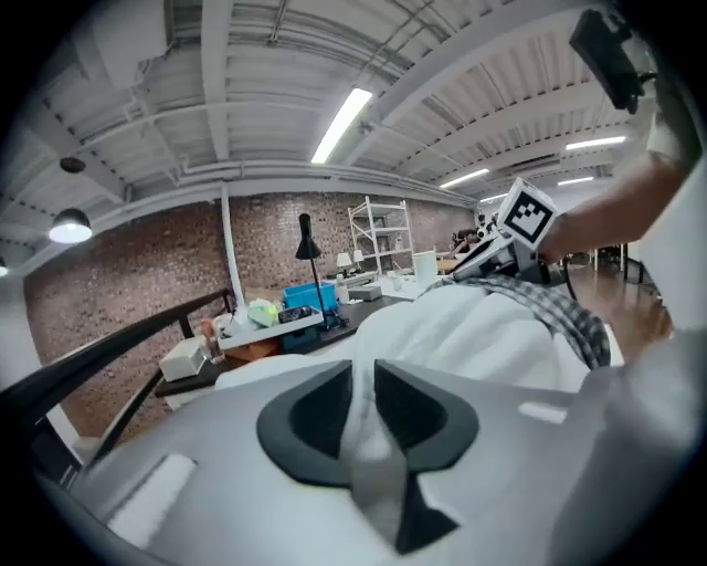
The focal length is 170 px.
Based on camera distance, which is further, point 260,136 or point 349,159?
point 349,159

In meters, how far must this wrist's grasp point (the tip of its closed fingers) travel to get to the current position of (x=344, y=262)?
2.23

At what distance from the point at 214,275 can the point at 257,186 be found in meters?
1.58

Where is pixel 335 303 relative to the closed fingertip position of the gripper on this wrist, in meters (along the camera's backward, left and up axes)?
(-0.913, 0.153, -0.099)

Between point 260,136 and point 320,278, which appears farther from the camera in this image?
point 320,278

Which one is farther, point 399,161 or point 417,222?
point 417,222

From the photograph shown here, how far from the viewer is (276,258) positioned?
2534 millimetres

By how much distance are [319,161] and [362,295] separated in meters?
1.95

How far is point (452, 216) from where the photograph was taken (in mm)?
5202

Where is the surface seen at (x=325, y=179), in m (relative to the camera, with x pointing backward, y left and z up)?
(-2.904, 0.639, 1.908)

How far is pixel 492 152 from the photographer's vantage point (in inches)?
105.07

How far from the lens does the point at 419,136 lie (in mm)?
2355

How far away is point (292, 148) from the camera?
7.156ft

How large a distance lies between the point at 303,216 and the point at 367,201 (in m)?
2.30

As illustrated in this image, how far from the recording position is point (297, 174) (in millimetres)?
2403

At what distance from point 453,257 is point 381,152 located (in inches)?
94.17

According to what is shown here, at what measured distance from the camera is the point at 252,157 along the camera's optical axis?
6.807ft

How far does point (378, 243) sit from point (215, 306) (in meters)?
3.20

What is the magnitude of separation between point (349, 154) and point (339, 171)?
38.7 cm

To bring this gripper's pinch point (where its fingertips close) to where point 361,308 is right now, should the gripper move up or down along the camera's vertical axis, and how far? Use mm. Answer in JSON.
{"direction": "down", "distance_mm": 113}

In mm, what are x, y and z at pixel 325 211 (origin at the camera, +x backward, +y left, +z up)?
(-2958, 620, 1255)

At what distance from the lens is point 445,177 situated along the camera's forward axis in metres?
4.02

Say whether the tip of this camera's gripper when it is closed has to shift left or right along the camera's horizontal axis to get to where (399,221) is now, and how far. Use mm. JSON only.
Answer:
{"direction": "right", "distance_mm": 974}

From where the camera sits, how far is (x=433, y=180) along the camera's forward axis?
4.33 meters

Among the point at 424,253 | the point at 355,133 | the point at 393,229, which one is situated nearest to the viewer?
the point at 424,253

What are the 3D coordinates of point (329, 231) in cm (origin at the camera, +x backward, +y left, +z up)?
(-301.1, 53.5, 88.1)

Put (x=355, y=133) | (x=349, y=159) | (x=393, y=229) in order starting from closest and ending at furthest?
1. (x=355, y=133)
2. (x=349, y=159)
3. (x=393, y=229)
